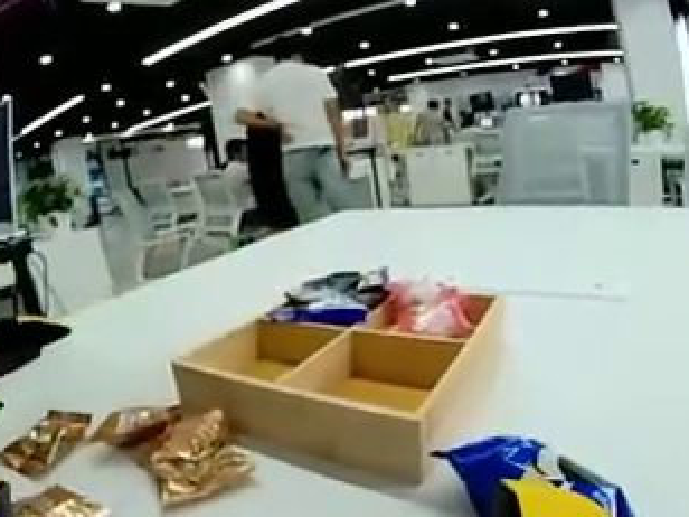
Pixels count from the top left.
What distance separates the wooden four-part box at 350,372 from the camera? Answer: 37cm
Roughly how far is the spot at pixel 546,262 from the wooden four-part box at 350,372 in the actual scene? Answer: 39cm
Please determine how far apart the spot at pixel 97,155 and the spot at pixel 580,341 are. Answer: 547cm
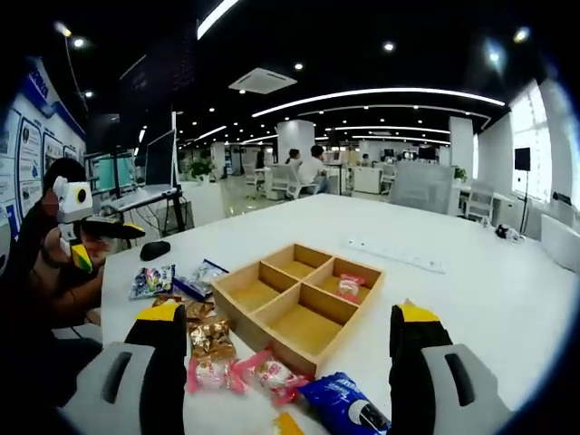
What distance separates the four-compartment wooden tray at 299,299 from the camera? Answer: 28cm
Roughly how far is the four-compartment wooden tray at 299,299 from the spot at pixel 448,192 in the actual scene? Answer: 115cm
Please determine how far apart the spot at pixel 298,166 and the spot at pixel 266,195 are. Answer: 115cm
